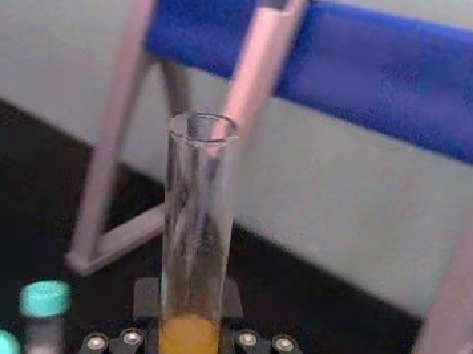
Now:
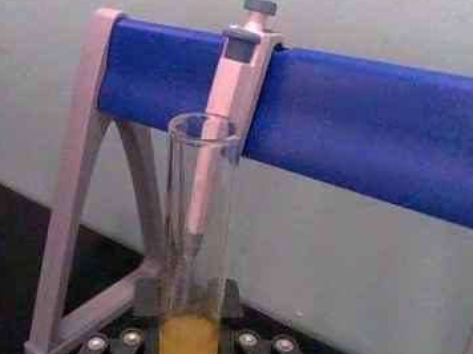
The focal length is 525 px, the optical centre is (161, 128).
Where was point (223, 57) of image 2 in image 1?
[260, 7]
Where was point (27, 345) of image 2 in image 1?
[67, 256]
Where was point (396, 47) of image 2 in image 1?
[423, 4]
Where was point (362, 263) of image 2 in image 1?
[375, 202]
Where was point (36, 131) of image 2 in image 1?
[80, 72]
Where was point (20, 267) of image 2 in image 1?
[64, 193]
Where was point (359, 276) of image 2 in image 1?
[372, 214]
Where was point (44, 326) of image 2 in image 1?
[88, 241]
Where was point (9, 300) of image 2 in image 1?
[56, 220]
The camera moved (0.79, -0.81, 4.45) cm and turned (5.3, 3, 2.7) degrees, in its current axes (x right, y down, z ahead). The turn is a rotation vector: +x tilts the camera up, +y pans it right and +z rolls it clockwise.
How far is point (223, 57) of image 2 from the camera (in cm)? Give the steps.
In image 1: (260, 7)
Lens distortion: small
With the camera's turn undone = (260, 7) rotated by (-5.3, -3, -2.7) degrees = (226, 54)
Shift in x = 226 - 223 = 3 px, too small to triangulate
Depth: about 28.0 cm
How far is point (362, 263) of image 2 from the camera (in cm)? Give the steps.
In image 1: (375, 202)
Lens distortion: small
With the camera's turn undone = (375, 202) rotated by (-5.3, -3, -2.7) degrees = (351, 241)
Shift in y = 241 - 263 = -22 px
Pixels from centre = 241 - 128 = 113 px
Depth = (focal length * move down - pixels from centre * move ahead) / shift = (525 * (-0.81) - 113 * 4.45) / (-22) = (-425.25 - 502.85) / (-22) = -928.1 / (-22) = 42.2 cm
